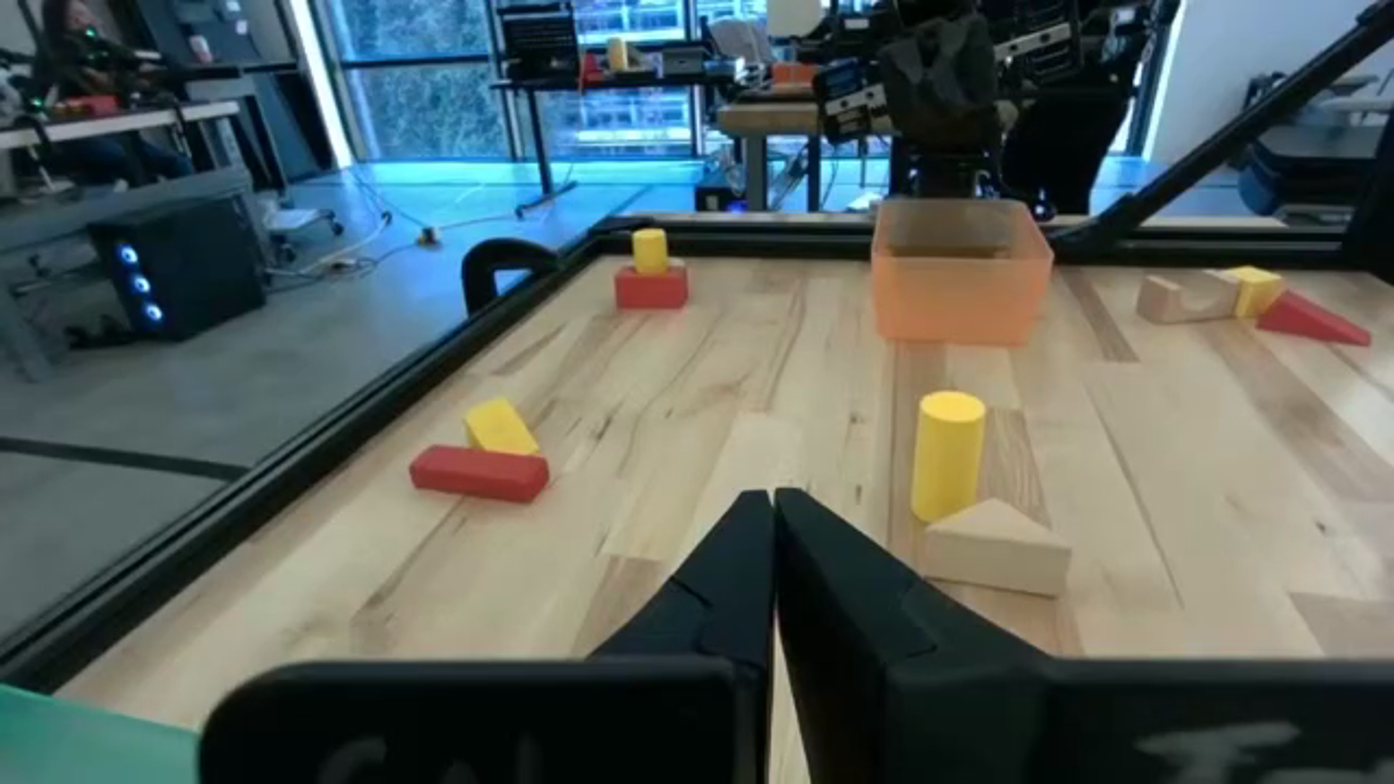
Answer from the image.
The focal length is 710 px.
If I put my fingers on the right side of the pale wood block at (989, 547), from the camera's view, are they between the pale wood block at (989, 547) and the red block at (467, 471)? No
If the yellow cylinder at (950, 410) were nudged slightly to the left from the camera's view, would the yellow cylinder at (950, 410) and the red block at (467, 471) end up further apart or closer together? Closer together
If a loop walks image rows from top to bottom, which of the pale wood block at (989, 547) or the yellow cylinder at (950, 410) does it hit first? The yellow cylinder
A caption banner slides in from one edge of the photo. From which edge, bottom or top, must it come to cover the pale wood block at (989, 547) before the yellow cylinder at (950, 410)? Bottom
